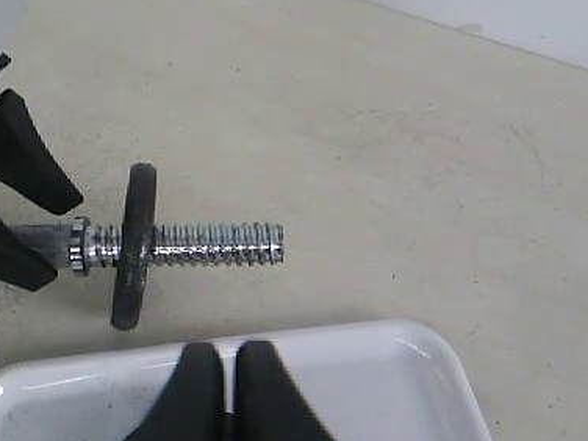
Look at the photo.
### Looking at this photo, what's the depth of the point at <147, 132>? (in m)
0.558 meters

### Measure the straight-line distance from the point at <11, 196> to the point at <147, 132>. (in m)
0.109 meters

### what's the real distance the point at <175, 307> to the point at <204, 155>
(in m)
0.134 meters

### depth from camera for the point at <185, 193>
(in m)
0.518 meters

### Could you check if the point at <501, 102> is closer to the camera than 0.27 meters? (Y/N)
N

